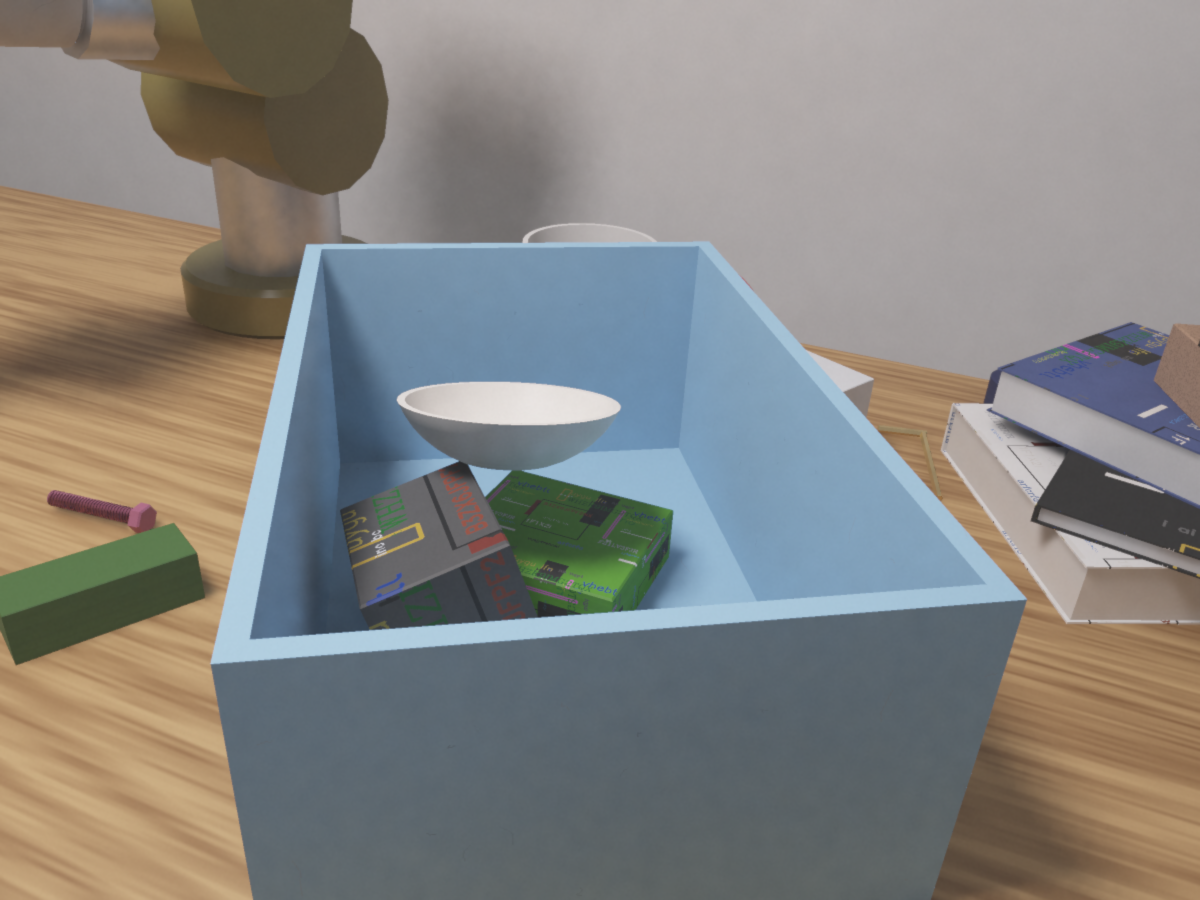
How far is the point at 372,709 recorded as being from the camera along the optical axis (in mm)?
236

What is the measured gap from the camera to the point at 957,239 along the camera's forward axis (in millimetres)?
886

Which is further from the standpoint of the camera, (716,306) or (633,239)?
(633,239)

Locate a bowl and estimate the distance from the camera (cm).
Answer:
(508,408), 44.5 cm

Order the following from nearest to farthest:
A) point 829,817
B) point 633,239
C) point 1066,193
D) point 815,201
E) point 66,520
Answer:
1. point 829,817
2. point 66,520
3. point 633,239
4. point 1066,193
5. point 815,201

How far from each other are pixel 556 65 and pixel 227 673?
84.7cm

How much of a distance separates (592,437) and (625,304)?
145 millimetres

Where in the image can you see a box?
[433, 555]

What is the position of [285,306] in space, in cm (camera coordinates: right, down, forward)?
(-20.8, -9.5, 66.1)

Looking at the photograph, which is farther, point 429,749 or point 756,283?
point 756,283

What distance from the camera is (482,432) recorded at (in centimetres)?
36.7

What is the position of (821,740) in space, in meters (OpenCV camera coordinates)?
(0.060, 0.078, 0.270)

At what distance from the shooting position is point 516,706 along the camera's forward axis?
9.61 inches

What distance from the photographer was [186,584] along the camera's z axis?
0.422 metres

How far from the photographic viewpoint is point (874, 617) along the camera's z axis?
25.1cm

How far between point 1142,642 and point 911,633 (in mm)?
242

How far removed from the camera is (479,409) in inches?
17.38

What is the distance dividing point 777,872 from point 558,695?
10.2cm

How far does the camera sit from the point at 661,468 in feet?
1.780
